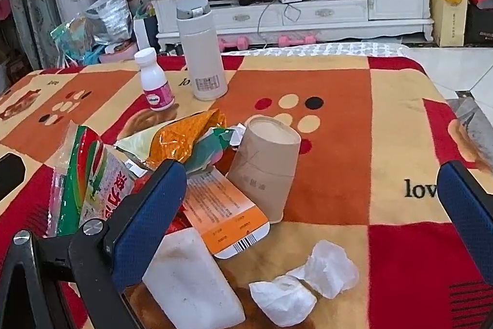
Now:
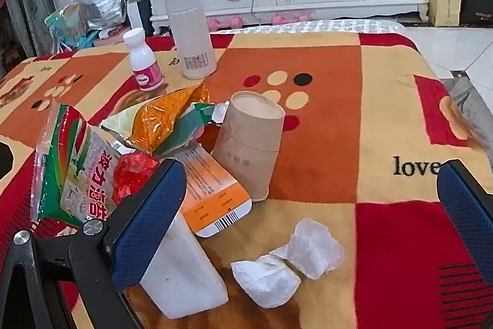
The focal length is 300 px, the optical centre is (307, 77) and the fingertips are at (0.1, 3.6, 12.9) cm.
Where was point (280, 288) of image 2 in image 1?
[296, 307]
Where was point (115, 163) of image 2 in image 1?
[131, 184]
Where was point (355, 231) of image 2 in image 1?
[368, 252]
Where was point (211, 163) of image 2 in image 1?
[227, 186]
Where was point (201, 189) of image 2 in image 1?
[219, 211]
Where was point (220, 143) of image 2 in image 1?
[236, 167]
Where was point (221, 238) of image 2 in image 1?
[238, 259]
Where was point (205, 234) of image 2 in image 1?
[223, 255]
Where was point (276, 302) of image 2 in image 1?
[293, 321]
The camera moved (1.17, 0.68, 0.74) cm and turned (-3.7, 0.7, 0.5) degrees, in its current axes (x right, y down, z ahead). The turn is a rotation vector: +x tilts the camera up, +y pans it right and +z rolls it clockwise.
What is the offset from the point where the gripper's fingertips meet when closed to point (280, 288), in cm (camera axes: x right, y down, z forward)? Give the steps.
Match in image 1: (296, 307)
Lens distortion: too large to triangulate
Depth ≈ 18.4 cm
Right of the camera ≈ -2.0 cm
Down from the camera ≈ 15.8 cm
Offset = (right, down, depth) - fingertips = (-2.0, 15.8, 18.4) - (0.1, 3.6, 12.9) = (-2.1, 12.2, 5.5) cm
Would closing now pinch that exact spot? no
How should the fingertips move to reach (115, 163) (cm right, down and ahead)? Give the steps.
Match in image 1: (131, 184)
Lens distortion: too large to triangulate
Depth ≈ 24.4 cm
Right of the camera ≈ -18.9 cm
Down from the camera ≈ 8.4 cm
Offset = (right, down, depth) - fingertips = (-18.9, 8.4, 24.4) - (0.1, 3.6, 12.9) = (-19.0, 4.8, 11.5) cm
Would closing now pinch that exact spot? no
